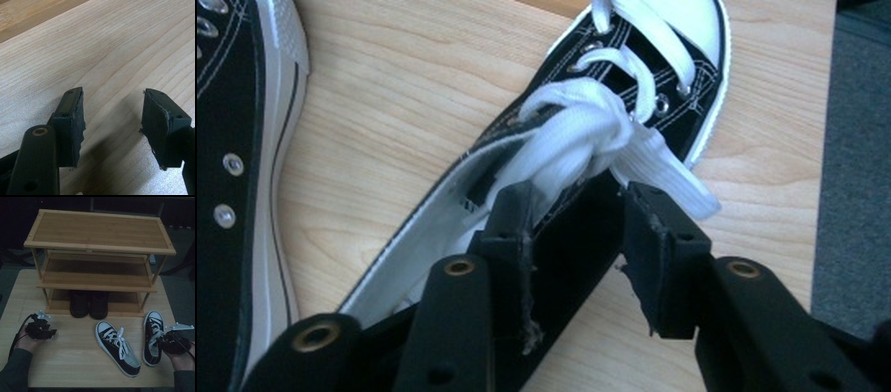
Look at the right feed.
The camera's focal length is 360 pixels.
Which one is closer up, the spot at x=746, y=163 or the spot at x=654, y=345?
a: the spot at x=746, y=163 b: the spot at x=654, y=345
b
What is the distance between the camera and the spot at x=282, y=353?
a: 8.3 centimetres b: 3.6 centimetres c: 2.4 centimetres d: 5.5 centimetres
d
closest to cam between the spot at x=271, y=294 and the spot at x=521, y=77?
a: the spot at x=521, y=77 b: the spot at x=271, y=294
b
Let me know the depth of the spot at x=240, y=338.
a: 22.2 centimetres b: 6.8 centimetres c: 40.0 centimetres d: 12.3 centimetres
d
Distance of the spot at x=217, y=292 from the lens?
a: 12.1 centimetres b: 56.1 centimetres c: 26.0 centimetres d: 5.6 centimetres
a
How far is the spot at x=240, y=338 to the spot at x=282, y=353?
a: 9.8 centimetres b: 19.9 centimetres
a
